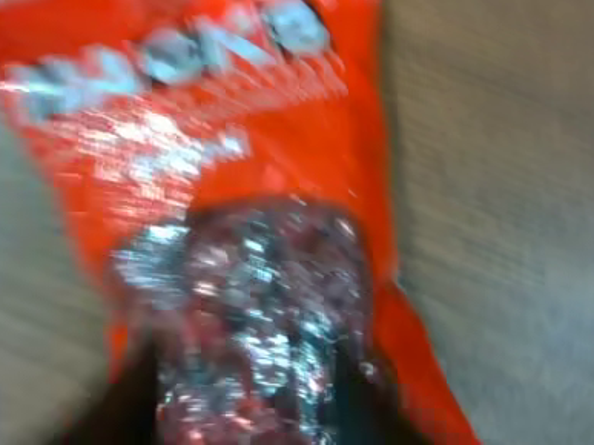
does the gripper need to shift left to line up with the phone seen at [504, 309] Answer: Not visible.
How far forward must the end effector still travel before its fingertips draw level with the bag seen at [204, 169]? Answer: 39 mm.
